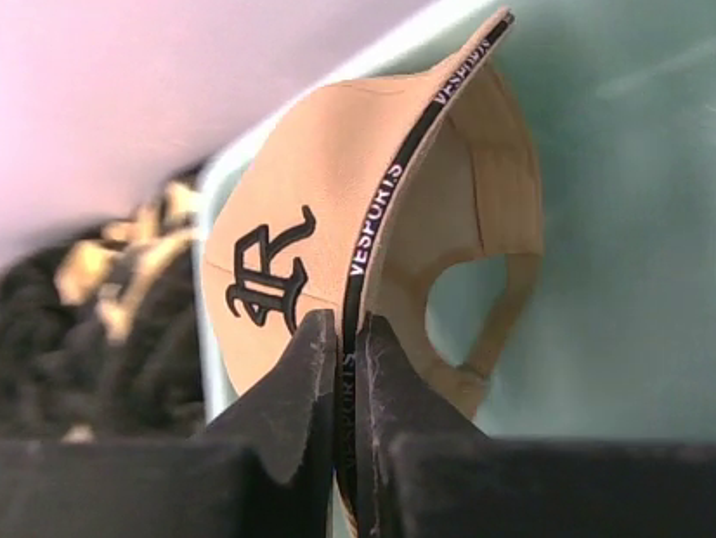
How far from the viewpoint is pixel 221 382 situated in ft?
1.15

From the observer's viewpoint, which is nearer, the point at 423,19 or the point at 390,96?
the point at 390,96

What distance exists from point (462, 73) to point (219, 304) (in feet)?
0.28

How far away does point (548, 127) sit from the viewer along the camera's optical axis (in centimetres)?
35.1

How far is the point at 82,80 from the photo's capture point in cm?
42.7

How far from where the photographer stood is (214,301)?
0.18 meters

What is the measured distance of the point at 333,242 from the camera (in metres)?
0.15

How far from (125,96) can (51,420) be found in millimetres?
282

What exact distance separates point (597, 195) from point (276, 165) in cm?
23.6

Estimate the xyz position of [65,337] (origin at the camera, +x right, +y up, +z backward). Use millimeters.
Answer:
(-259, -60, -600)

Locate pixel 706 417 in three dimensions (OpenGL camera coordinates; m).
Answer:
(0.159, -0.068, -0.312)

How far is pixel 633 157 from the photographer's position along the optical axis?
341mm

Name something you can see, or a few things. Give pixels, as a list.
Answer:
- tan hat [384,240]

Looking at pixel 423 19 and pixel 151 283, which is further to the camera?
pixel 151 283

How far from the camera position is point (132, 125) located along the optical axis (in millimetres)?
494

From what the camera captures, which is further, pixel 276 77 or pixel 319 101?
pixel 276 77

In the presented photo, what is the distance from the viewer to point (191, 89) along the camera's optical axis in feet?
1.50

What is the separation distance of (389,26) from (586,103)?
0.14m
